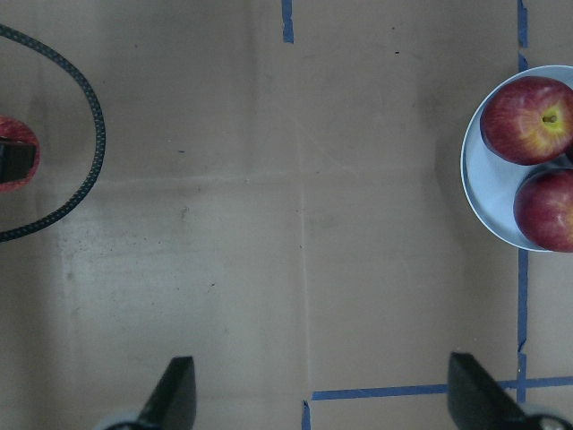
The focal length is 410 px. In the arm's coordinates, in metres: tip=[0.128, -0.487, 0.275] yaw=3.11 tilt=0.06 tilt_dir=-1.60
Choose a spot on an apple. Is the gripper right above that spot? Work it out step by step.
Apple: pixel (525, 123)
Where the gripper would land: (301, 261)
Gap right in the image ≈ 0.191 m
Gap up in the image ≈ 0.126 m
Image right, in the arm's axes = (cos(yaw), sin(yaw)) = (cos(3.11), sin(3.11)) = (-1.000, 0.032)
Image up, in the arm's axes = (-sin(yaw), cos(yaw)) = (-0.032, -1.000)
Move = gap right × image right + gap up × image up = 0.191 × (-1.000, 0.032) + 0.126 × (-0.032, -1.000) = (-0.195, -0.120) m
Goal = tip + move = (0.128, -0.487) + (-0.195, -0.120) = (-0.067, -0.607) m
Length of the move = √((-0.195)² + (-0.120)²) = 0.229 m
Lined up (within 0.02 m)? 0.229 ≥ 0.02, so no
